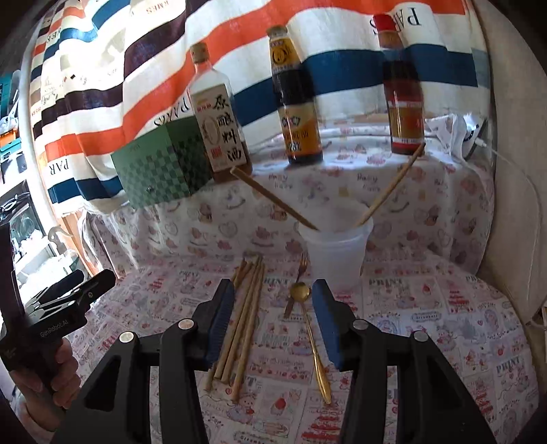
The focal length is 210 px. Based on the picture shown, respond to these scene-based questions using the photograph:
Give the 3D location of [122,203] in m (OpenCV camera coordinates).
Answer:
(-0.400, -0.072, 0.445)

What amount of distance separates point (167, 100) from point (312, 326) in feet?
1.666

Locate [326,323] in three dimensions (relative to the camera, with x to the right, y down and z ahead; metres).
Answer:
(0.023, 0.041, 0.083)

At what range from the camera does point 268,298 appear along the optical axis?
297 millimetres

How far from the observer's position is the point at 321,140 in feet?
1.205

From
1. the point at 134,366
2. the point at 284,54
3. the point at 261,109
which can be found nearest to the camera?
the point at 134,366

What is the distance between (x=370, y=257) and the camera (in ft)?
1.055

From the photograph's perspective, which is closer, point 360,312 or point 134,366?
point 134,366

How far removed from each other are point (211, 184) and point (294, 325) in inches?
10.46

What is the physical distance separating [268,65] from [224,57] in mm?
77

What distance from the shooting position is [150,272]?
41.7 cm

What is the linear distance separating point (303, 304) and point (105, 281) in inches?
9.51

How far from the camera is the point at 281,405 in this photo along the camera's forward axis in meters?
0.155

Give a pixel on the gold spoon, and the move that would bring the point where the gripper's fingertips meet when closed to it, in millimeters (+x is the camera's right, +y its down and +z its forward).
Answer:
(309, 328), offset (43, 84, 106)

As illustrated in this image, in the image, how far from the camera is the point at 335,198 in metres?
0.304

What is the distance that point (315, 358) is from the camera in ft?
0.651

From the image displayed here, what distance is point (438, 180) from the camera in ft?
0.803

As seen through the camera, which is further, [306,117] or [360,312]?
[306,117]

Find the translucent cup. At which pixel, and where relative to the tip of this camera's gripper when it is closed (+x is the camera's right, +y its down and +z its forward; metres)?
(337,253), offset (0.073, -0.010, 0.109)
